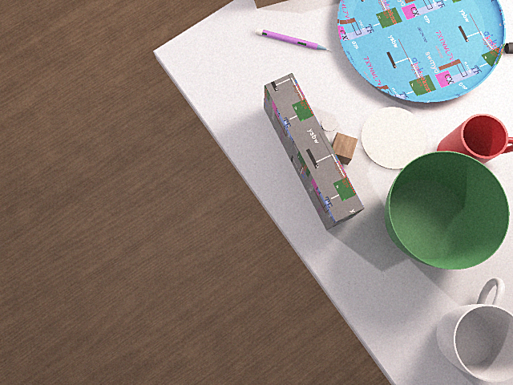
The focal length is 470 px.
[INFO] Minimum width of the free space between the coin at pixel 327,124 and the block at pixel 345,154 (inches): 0.5 in
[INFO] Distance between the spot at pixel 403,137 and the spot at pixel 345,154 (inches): 4.3 in
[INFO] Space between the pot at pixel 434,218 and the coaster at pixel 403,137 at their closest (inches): 0.9 in
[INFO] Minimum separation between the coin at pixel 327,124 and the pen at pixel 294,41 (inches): 4.4 in
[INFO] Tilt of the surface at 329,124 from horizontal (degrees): 0°
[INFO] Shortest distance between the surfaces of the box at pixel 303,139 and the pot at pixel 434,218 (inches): 1.2 in
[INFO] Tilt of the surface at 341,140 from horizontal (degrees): 0°
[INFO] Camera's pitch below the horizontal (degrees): 78°
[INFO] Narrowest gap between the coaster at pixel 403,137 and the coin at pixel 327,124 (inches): 1.5 in
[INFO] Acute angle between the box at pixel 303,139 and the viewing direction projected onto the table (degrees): 25°
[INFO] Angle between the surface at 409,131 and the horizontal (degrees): 0°
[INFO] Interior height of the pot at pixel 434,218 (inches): 3.4 in
